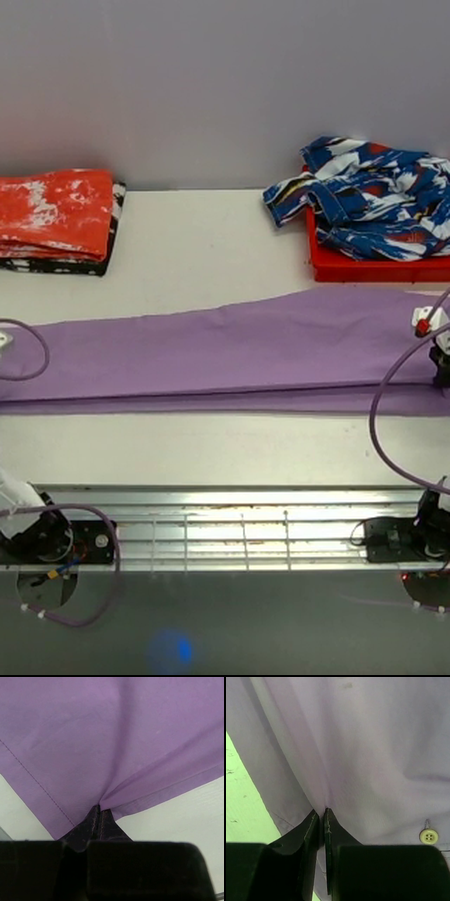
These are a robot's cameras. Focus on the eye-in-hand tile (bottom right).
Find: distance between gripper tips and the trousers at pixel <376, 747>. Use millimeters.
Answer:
69 millimeters
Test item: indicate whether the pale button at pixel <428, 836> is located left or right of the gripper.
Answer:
right
